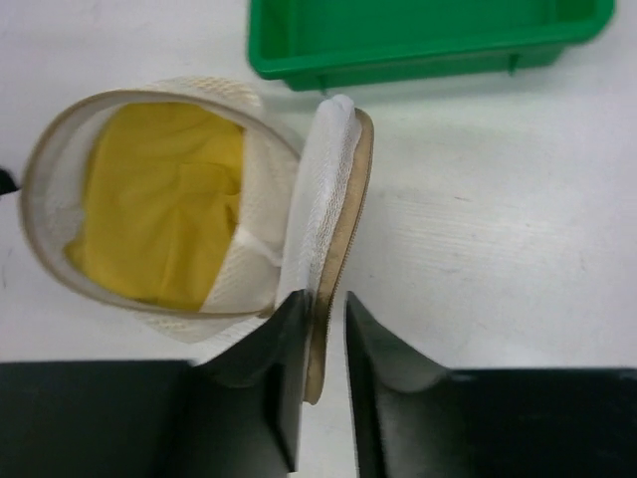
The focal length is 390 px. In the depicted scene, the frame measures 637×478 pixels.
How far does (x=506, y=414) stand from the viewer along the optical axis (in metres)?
0.031

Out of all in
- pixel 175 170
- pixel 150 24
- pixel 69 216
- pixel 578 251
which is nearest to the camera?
pixel 69 216

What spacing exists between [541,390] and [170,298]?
0.246 metres

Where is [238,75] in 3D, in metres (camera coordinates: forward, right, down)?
(0.367, -0.083, -0.160)

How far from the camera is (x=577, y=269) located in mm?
283

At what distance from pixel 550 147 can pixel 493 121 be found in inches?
1.86

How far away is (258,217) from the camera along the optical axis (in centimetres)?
25.7

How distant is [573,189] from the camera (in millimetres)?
289

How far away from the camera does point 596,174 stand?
28.6cm

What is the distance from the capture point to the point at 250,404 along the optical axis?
0.061m

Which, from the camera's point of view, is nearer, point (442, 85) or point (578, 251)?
point (578, 251)

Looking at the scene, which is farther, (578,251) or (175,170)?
(578,251)

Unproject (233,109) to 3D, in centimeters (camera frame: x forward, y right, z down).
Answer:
(23.7, -5.7, -8.3)

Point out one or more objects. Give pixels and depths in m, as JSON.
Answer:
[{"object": "yellow garment", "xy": [159, 199], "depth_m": 0.256}]

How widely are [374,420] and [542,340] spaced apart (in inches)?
10.08

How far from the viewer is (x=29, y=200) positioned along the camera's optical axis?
0.221m

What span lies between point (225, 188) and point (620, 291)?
28.7cm

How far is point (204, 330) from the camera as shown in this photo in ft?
0.855
